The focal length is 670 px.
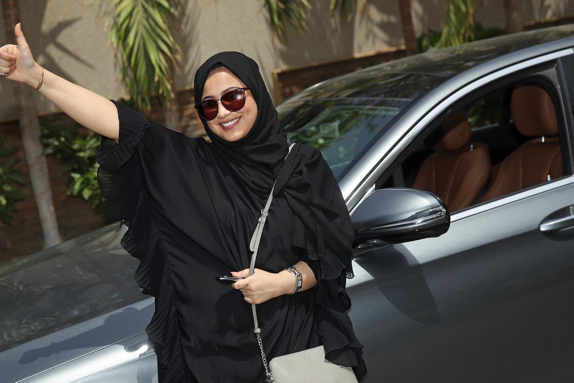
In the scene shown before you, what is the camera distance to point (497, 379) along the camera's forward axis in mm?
2299

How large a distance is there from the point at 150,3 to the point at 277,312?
5079 millimetres

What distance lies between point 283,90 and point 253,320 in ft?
23.2

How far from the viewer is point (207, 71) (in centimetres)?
191

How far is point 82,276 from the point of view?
2.47 metres

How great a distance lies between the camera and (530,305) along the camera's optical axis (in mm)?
2335

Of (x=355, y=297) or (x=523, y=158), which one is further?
(x=523, y=158)

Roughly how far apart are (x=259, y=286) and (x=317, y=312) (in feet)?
0.88

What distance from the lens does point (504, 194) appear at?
2659 mm

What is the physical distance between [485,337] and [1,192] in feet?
20.3

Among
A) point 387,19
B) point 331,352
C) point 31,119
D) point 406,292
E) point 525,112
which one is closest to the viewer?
point 331,352

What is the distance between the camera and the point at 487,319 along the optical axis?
228 centimetres

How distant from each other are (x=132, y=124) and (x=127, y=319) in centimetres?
59

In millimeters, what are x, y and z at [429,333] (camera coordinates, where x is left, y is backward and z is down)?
(-466, -2198, 465)

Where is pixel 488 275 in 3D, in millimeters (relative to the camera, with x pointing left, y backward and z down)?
(-688, -2306, 288)

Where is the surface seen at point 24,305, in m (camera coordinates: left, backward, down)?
(0.90, -2.30, 0.39)

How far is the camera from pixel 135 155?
1.90 metres

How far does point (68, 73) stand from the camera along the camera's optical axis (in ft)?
25.1

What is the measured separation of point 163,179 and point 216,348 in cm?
50

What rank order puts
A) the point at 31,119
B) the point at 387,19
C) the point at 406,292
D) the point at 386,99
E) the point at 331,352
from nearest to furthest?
the point at 331,352
the point at 406,292
the point at 386,99
the point at 31,119
the point at 387,19

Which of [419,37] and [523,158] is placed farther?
[419,37]

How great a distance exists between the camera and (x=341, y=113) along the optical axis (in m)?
2.78

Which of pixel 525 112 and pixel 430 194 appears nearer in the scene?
pixel 430 194
